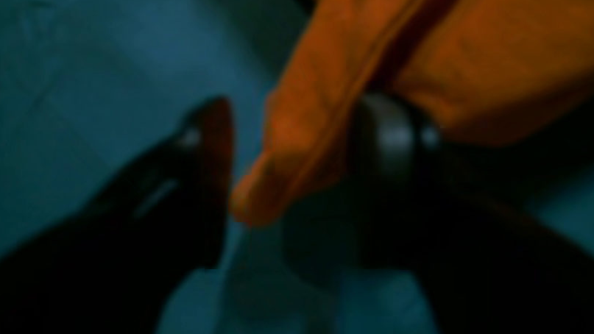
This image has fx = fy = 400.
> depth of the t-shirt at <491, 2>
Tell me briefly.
About 93 mm from the camera.
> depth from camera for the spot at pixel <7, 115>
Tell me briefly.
About 227 mm.
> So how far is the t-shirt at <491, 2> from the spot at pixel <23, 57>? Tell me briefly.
About 238 mm apart.
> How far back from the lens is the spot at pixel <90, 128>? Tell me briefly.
It's roughly 204 mm from the lens.
